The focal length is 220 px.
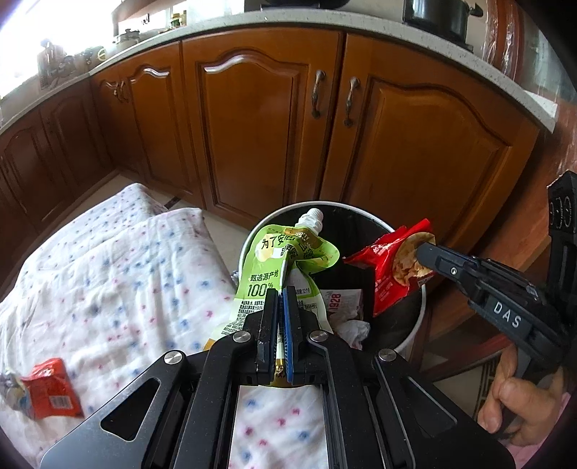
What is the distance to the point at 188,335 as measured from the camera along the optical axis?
0.182 meters

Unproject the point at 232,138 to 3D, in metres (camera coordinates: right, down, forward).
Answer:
(-0.130, -0.280, 0.584)

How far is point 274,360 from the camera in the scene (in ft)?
0.234

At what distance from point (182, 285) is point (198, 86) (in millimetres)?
568

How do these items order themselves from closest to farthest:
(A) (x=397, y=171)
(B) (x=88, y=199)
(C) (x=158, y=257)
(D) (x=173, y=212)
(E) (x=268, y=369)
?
(E) (x=268, y=369) < (C) (x=158, y=257) < (D) (x=173, y=212) < (A) (x=397, y=171) < (B) (x=88, y=199)

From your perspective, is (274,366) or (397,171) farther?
(397,171)

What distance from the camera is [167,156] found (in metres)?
0.787

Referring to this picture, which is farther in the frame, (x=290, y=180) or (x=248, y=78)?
(x=290, y=180)

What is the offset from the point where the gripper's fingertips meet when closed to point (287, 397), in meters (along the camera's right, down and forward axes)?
(0.009, 0.098, 0.018)

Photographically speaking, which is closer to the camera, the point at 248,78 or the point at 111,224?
the point at 111,224

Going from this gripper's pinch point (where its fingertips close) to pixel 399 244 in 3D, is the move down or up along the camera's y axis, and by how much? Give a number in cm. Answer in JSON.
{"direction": "up", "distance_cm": 2.9}

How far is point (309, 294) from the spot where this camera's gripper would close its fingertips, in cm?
2.0

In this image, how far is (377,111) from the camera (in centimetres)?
35.9

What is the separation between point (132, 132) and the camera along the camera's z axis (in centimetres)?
79.8

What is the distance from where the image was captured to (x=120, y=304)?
19.4 cm

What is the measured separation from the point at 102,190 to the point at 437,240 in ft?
5.572

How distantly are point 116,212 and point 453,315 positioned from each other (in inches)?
35.84

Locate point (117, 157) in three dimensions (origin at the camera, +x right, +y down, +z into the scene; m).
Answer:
(-0.987, -0.489, 1.047)

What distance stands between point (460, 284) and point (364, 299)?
223 mm

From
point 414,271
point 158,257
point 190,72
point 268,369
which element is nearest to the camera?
point 268,369

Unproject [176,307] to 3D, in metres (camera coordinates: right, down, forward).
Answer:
(-0.102, 0.071, 0.200)

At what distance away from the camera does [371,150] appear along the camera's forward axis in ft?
1.395

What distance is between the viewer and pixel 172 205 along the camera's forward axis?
1.011 meters

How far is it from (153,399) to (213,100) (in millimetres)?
649

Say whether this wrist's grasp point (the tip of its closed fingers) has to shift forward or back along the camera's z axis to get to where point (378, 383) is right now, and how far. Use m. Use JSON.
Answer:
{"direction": "back", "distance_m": 0.072}

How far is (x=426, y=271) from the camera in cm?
15.0

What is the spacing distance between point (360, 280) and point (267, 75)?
45.8 centimetres
